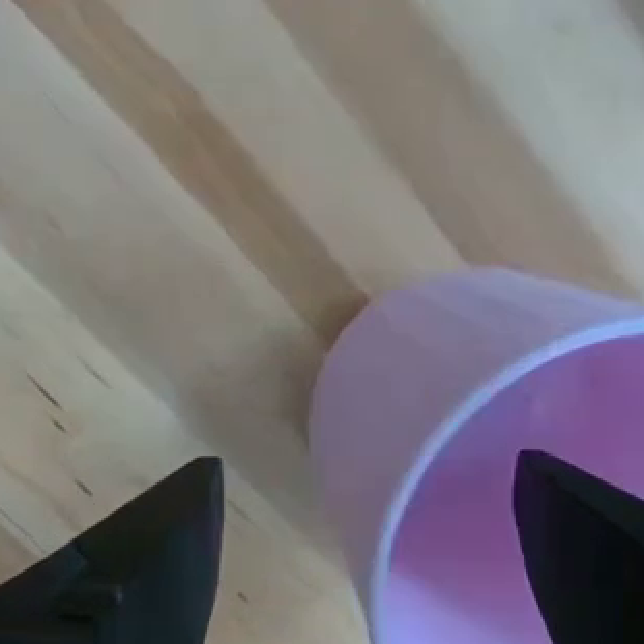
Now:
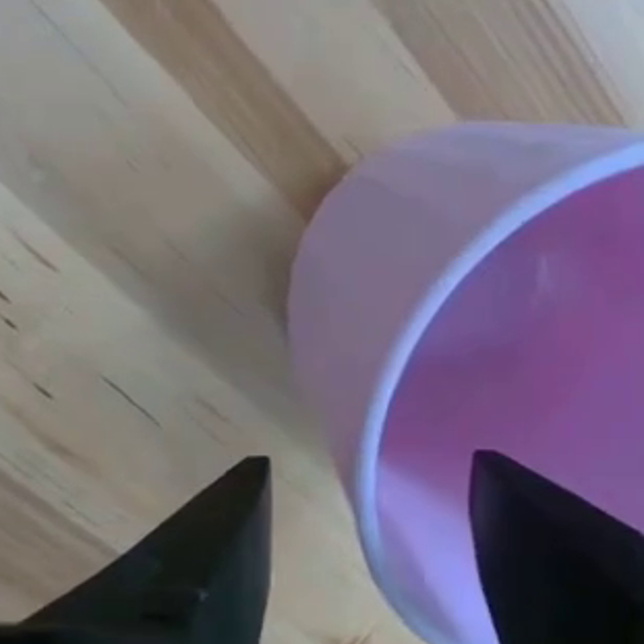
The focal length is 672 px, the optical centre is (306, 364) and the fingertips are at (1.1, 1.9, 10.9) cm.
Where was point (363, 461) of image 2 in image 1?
[377, 558]
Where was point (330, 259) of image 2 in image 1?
[350, 389]
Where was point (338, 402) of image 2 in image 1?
[356, 505]
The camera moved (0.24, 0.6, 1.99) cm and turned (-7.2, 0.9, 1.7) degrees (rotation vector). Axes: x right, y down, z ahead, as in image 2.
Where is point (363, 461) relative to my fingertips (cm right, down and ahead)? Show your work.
Same point in image 1: (377, 558)
Lens distortion: small
Corrected for the turn = (377, 558) rotated by (7.2, -0.9, -1.7) degrees = (369, 467)
Shift in x = 369 - 363 = 6 px, too small to triangulate
Estimated depth ≈ 8.5 cm
Right of the camera = (x - centre x) × depth / focal length = (363 - 306) × 8.5 / 672 = 0.7 cm
Down from the camera = (y - centre y) × depth / focal length = (461 - 364) × 8.5 / 672 = 1.2 cm
Offset = (right, down, depth) - fingertips = (0.7, 1.2, 8.5) - (1.1, 1.9, 10.9) = (-0.4, -0.7, -2.4) cm
Would closing now pinch that exact spot? maybe
